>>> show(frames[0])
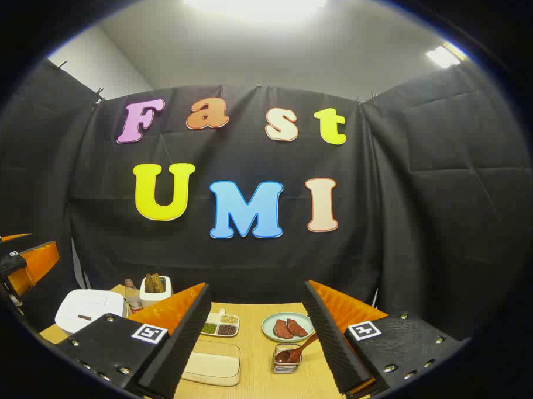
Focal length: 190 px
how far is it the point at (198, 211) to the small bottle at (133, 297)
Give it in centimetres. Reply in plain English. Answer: It's about 52.0 cm.
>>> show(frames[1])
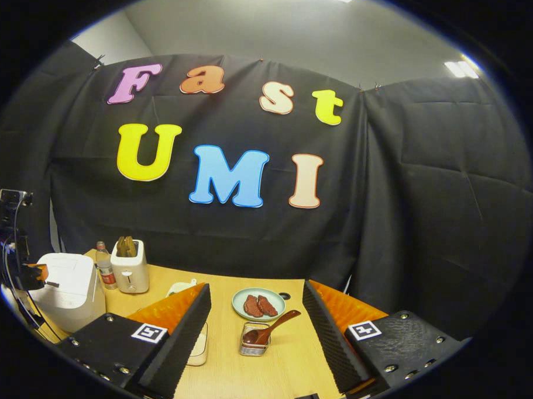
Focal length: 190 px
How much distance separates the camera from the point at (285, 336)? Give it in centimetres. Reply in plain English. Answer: 44.5 cm from the camera.
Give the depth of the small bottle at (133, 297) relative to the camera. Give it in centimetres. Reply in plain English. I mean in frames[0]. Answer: 46.0 cm.
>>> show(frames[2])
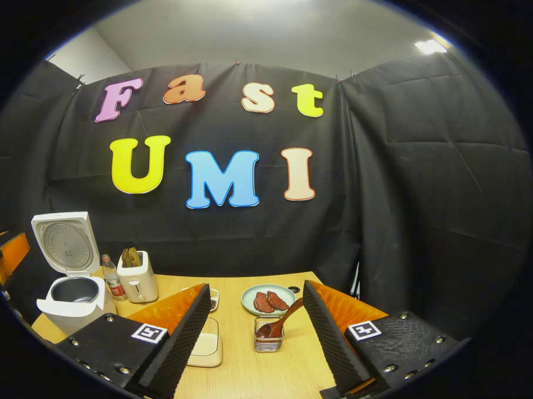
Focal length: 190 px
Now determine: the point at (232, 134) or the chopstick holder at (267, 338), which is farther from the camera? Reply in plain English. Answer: That's the point at (232, 134).
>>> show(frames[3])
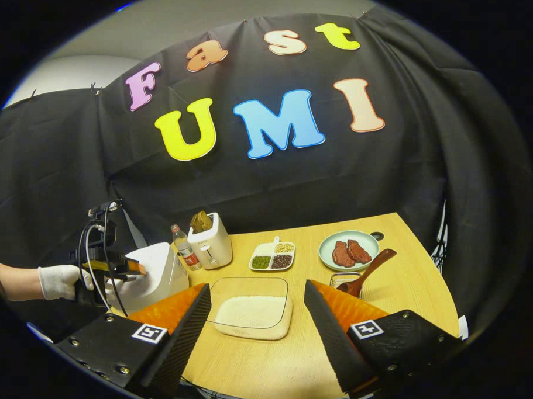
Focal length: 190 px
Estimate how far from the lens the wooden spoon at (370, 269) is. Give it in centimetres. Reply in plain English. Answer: The depth is 31.8 cm.
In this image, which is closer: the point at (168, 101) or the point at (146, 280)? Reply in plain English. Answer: The point at (146, 280).
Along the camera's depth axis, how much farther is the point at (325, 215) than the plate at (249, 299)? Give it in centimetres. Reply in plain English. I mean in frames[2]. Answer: About 36.7 cm.
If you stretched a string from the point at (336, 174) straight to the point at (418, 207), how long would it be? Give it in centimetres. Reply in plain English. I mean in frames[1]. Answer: It comes to 47.8 cm.
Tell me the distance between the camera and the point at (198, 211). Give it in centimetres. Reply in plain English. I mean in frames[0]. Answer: 83.5 cm from the camera.
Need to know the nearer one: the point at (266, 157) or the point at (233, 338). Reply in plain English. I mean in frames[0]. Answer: The point at (233, 338), I think.
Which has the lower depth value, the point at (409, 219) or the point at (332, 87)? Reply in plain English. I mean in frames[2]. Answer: The point at (409, 219) is closest.
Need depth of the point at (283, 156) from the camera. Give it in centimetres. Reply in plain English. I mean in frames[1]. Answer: The camera is 89.3 cm from the point at (283, 156).
